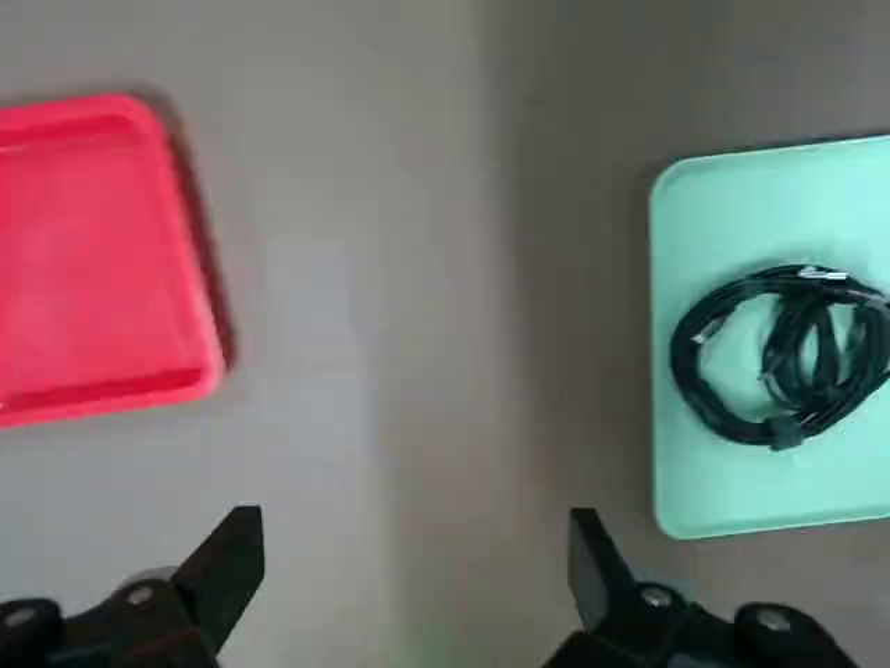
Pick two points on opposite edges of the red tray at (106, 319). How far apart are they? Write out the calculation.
Real size ~ 26.7 cm
Opposite edges: (71, 101), (114, 411)
Size in pixels = sqrt((114 - 71)**2 + (411 - 101)**2) = 313 px
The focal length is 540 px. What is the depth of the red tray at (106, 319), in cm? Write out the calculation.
Distance from the camera = focal length * real size / size in pixels = 540 * 26.7 / 313 = 46.1 cm
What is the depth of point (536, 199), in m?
0.476
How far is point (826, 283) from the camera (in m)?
0.480
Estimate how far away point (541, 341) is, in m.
0.510
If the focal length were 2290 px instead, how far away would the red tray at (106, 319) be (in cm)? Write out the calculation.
Distance from the camera = focal length * real size / size in pixels = 2290 * 26.7 / 313 = 195.3 cm
